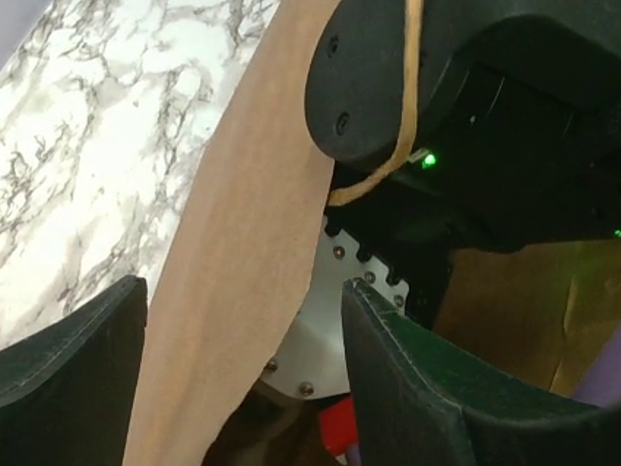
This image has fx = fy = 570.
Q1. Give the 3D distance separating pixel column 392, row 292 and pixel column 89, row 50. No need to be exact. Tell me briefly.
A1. Straight line: 50 cm.

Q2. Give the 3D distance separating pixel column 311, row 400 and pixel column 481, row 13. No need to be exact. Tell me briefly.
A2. Straight line: 17 cm.

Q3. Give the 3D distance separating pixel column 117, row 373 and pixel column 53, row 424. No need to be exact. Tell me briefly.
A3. Straight line: 4 cm.

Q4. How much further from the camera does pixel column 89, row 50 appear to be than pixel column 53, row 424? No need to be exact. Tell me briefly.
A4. 53 cm, approximately.

